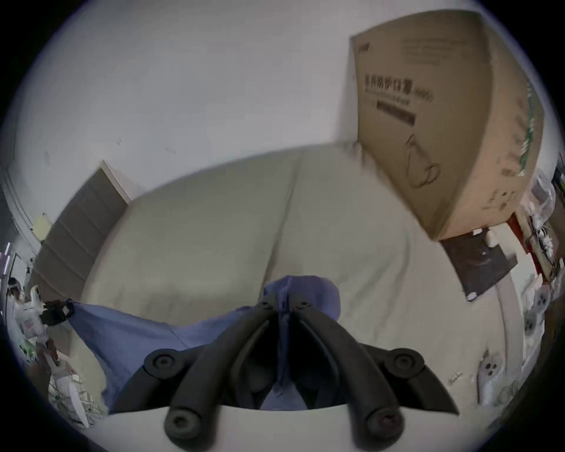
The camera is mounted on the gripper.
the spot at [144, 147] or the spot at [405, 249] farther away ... the spot at [144, 147]
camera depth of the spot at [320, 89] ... 539 mm
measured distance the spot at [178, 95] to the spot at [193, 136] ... 228 mm
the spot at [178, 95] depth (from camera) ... 502 mm
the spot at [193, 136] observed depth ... 668 mm
